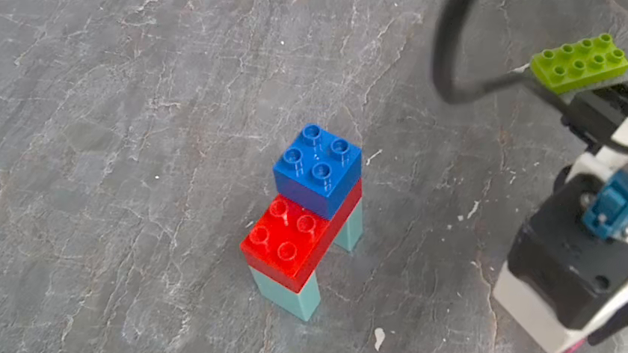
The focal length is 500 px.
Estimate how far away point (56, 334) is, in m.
0.278
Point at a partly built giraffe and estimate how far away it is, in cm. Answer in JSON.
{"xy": [301, 223], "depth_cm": 24.2}
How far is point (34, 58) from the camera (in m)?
0.376
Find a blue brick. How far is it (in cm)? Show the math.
Location: (316, 167)
Edge pixels: (297, 202), (340, 138)
Size in the image = sqrt((340 - 297)^2 + (202 - 138)^2) = 77 px
True size ≈ 3.6 cm
Depth = focal length * true size / size in the image = 500 * 3.6 / 77 = 23.4 cm
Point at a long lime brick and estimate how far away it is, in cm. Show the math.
Location: (582, 59)
Edge pixels: (535, 77), (625, 53)
Size in the image = sqrt((625 - 535)^2 + (77 - 53)^2) = 93 px
True size ≈ 7.0 cm
Depth = focal length * true size / size in the image = 500 * 7.0 / 93 = 37.6 cm
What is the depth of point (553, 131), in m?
0.348
